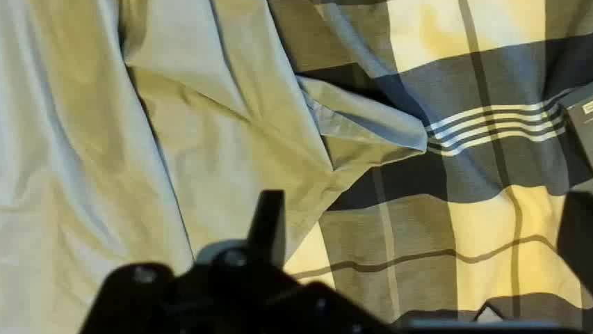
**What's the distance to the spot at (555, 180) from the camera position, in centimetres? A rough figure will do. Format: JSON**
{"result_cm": 52}

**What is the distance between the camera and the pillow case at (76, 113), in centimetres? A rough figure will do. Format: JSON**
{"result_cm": 53}

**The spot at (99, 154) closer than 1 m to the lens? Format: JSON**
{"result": true}

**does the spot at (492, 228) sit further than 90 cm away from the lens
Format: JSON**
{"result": false}

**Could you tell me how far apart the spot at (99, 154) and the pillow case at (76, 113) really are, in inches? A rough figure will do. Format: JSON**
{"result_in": 2}

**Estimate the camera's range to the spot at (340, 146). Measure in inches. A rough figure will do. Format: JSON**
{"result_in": 21}

